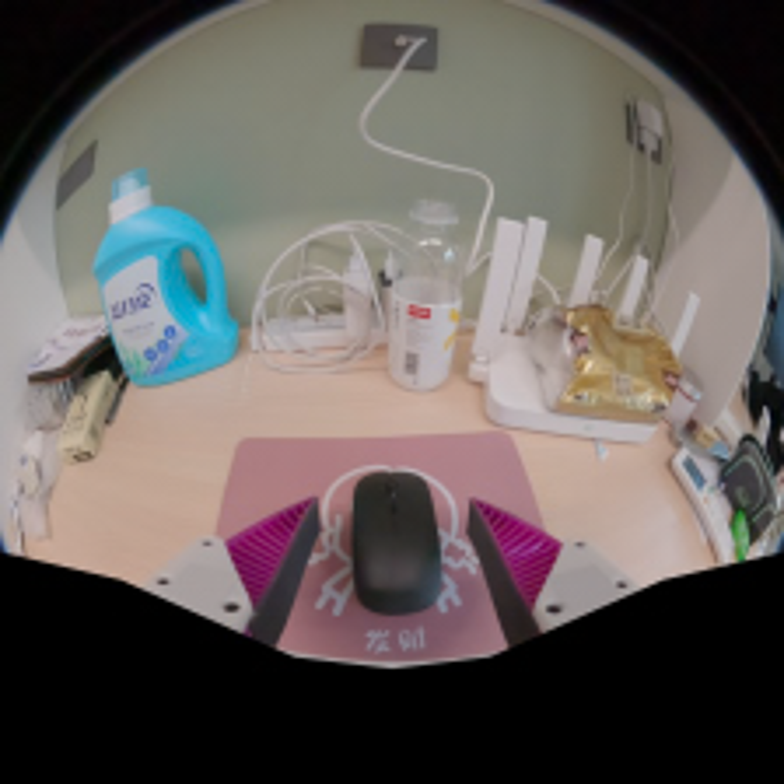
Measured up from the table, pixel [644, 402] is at 6 centimeters.
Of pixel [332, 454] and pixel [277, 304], pixel [332, 454] is lower.
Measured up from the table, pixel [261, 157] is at 24 centimeters.
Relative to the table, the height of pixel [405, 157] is 23 centimeters.
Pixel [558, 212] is 19 centimeters above the table.
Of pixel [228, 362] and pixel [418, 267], pixel [418, 267] is higher.
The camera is 22 centimeters above the table.
